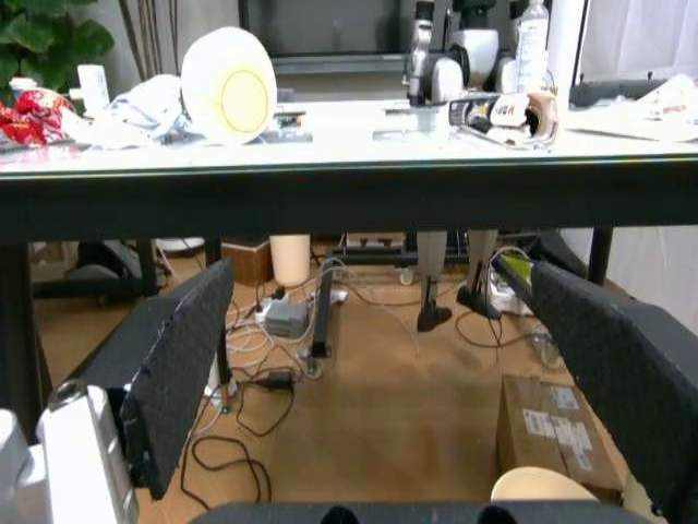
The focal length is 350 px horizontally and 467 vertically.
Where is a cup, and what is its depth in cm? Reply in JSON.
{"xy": [229, 84], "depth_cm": 36.7}
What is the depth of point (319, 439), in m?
1.158
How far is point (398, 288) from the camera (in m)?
2.014
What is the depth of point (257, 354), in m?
1.522
